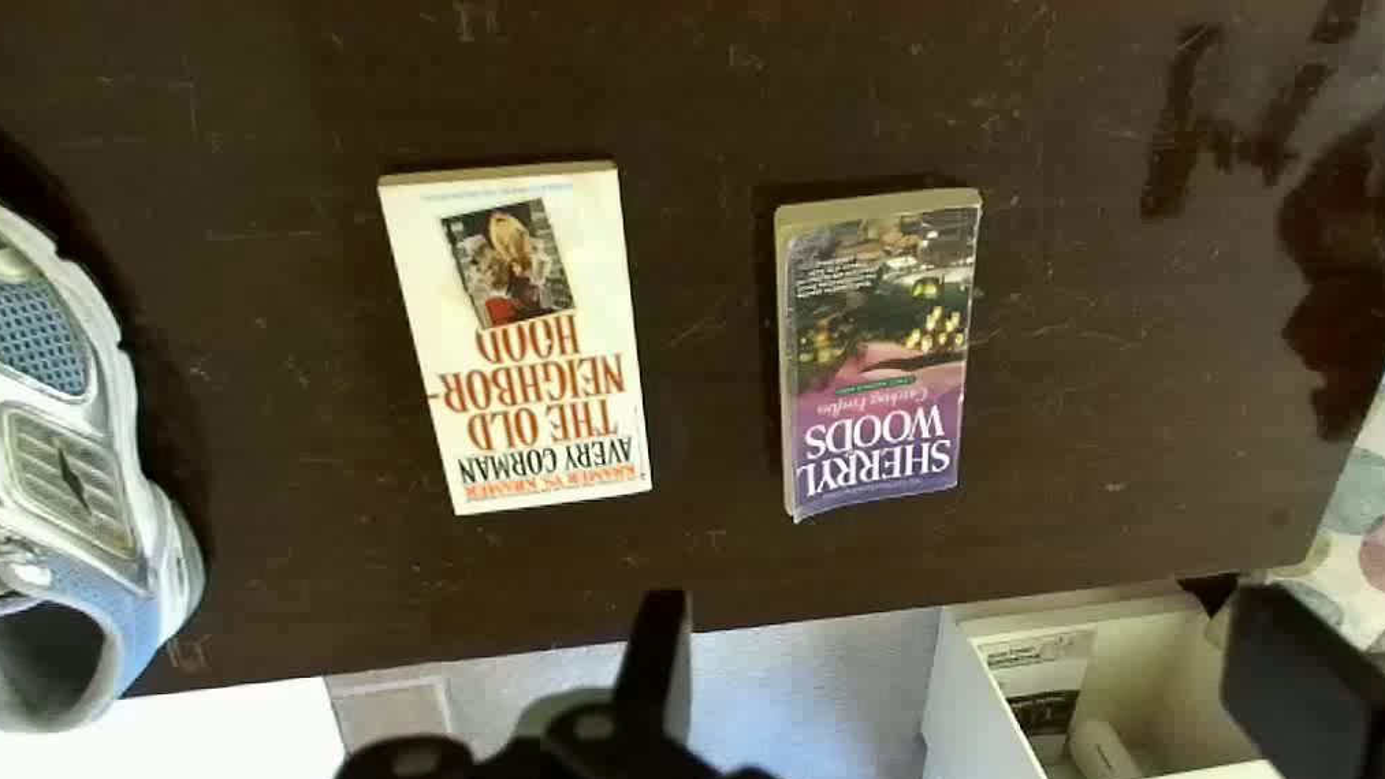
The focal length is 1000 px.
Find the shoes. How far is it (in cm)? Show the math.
Location: (52, 458)
Edge pixels: (49, 238), (49, 731)
Size in the image = 731 − 238 = 493 px
Physical size ≈ 23.8 cm
Distance = focal length × physical size ÷ size in the image = 1000 × 23.8 ÷ 493 = 48.3 cm
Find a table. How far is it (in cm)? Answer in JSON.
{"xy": [1125, 412], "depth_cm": 61.9}
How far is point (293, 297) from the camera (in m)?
0.48
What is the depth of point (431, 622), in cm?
59.8
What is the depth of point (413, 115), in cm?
45.0
